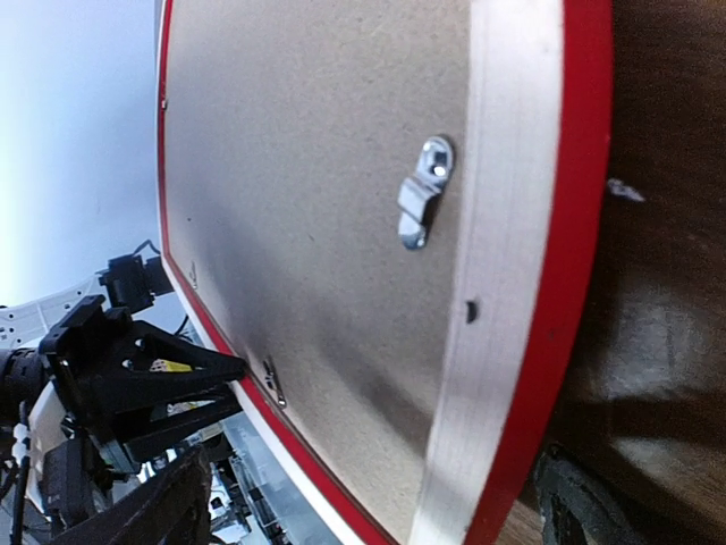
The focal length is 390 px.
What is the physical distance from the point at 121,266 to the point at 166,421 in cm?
42.1

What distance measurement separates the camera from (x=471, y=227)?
0.066 meters

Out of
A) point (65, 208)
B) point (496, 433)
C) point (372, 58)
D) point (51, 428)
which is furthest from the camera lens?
point (65, 208)

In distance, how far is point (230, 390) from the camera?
0.201m

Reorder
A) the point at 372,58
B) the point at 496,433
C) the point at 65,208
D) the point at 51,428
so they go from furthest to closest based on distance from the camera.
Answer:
the point at 65,208 > the point at 51,428 > the point at 372,58 > the point at 496,433

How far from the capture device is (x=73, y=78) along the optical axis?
506mm

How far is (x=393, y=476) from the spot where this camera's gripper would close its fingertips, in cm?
3.4

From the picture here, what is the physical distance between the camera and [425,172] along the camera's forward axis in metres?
0.087

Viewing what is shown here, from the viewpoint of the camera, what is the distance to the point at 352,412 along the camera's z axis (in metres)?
0.133

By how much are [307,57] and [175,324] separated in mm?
778

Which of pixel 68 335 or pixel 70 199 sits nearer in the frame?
pixel 68 335

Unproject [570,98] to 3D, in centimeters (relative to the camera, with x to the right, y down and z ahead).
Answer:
(3.1, -2.6, 4.9)

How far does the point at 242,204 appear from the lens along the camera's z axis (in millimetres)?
178

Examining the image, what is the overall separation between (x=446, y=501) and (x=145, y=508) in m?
0.070

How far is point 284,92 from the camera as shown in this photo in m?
0.131

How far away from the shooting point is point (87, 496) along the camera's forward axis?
0.343 ft

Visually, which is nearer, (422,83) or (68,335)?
(422,83)

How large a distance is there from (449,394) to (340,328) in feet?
0.194

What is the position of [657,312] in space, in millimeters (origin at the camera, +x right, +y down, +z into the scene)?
(63, 9, 67)

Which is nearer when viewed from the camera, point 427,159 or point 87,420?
point 427,159

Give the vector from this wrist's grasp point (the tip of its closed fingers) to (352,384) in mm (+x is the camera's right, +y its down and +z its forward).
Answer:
(-7, -15, 37)

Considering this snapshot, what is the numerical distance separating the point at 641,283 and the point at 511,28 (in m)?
0.058

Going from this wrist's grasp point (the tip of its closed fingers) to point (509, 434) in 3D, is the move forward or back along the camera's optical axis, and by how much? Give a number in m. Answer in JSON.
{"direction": "back", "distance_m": 0.024}

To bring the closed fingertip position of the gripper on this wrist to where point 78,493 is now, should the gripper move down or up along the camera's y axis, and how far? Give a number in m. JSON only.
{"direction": "down", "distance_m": 0.031}

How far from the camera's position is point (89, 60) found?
0.512 m

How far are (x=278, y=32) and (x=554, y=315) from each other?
5.45 inches

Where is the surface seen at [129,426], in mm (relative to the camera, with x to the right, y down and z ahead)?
(-129, 84, 168)
